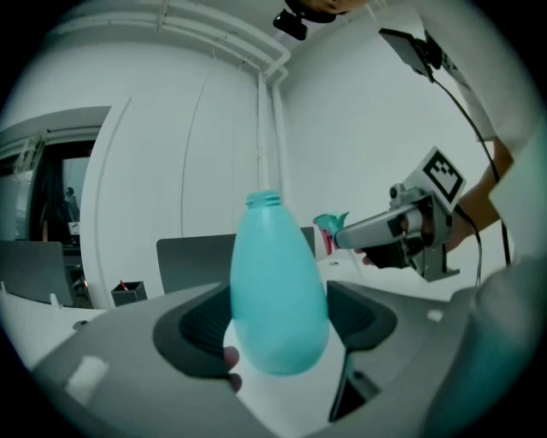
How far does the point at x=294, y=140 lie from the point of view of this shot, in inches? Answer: 46.1 in
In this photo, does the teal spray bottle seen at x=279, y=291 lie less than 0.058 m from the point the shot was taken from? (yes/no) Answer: No
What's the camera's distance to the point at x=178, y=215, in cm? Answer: 58.2 cm
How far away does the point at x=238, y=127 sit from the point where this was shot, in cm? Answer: 85.8 cm
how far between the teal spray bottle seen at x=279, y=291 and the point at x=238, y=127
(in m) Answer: 1.114 m
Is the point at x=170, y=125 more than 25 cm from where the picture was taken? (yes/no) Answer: Yes
